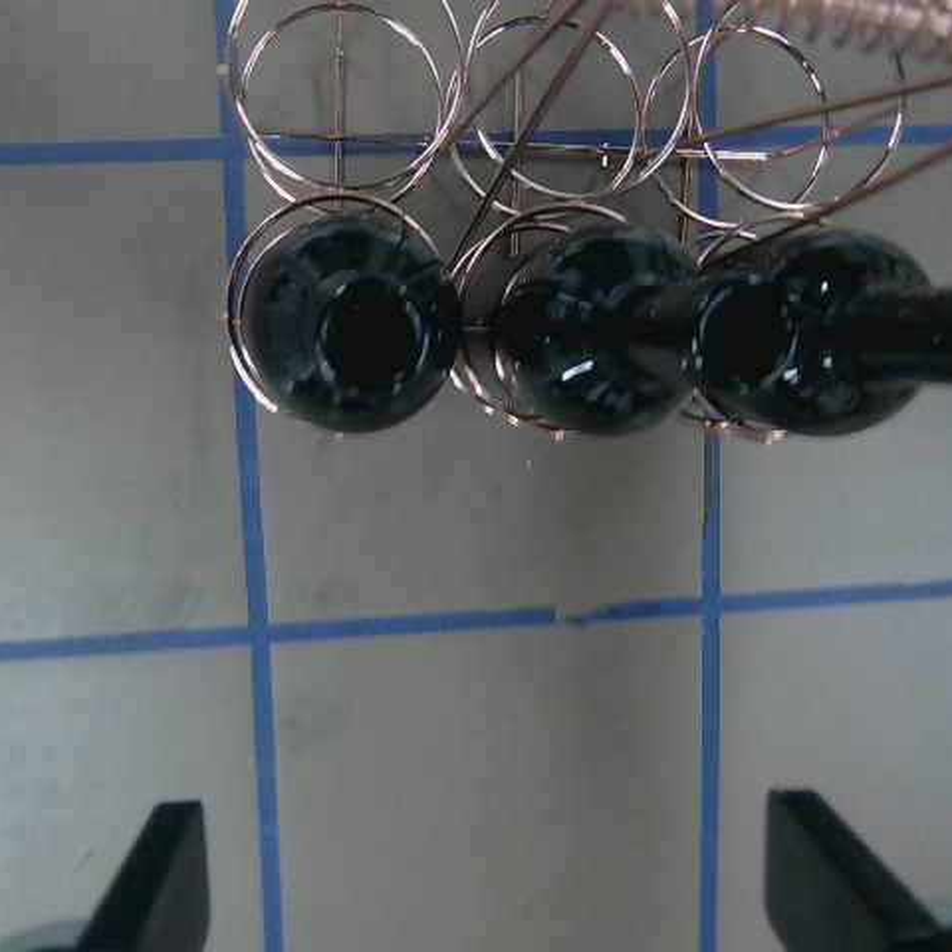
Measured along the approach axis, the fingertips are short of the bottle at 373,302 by 12.0 cm.
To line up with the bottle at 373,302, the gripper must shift left.
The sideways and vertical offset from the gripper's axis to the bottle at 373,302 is 2.3 cm left and 9.9 cm up.
